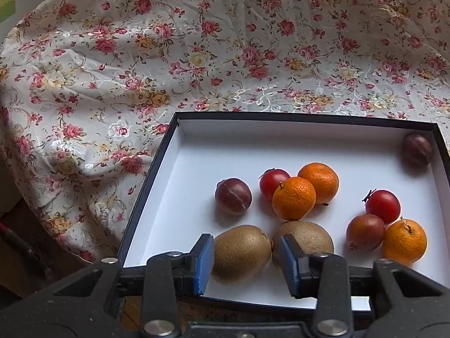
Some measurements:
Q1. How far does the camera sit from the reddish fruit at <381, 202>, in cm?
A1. 25 cm.

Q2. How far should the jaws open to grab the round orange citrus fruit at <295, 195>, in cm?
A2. 4 cm.

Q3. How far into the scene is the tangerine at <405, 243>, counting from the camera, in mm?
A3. 220 mm.

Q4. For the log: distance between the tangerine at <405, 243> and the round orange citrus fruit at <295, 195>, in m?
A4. 0.11 m.

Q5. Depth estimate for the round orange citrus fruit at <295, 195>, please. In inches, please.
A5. 10 in.

